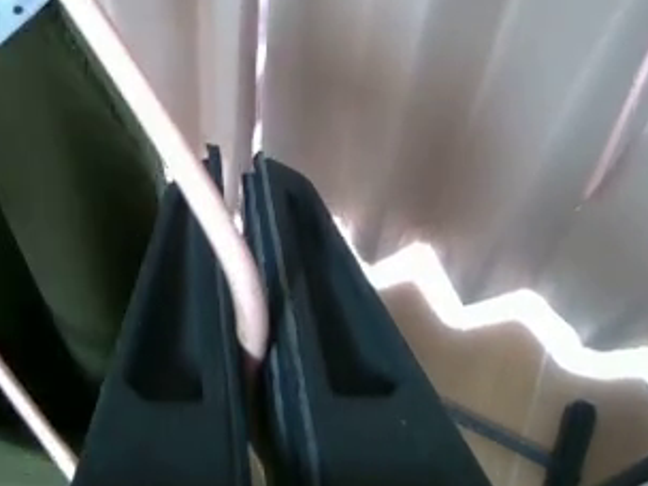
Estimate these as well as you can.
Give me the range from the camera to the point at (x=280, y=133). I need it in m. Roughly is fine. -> Approximately 1.03 metres
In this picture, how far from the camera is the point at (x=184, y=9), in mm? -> Approximately 874 millimetres
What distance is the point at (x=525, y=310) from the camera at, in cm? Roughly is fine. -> Approximately 119 centimetres
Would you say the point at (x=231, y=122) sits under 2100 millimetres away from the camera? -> Yep
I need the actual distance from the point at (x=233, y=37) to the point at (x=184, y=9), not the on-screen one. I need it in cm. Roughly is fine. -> Approximately 7 centimetres
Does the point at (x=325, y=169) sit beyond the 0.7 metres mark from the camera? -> Yep
